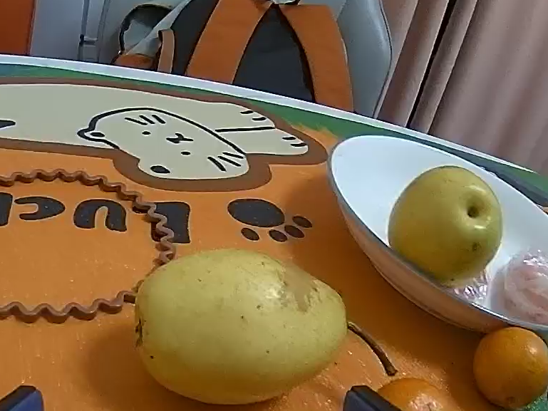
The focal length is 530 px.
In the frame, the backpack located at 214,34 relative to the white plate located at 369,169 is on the left.
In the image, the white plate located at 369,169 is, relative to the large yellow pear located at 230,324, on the right.
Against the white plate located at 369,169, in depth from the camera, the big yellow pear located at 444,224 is closer.
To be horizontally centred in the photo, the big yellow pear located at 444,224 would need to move left.
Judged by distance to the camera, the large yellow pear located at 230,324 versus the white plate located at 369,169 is closer.
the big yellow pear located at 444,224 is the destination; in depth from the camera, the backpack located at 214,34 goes closer
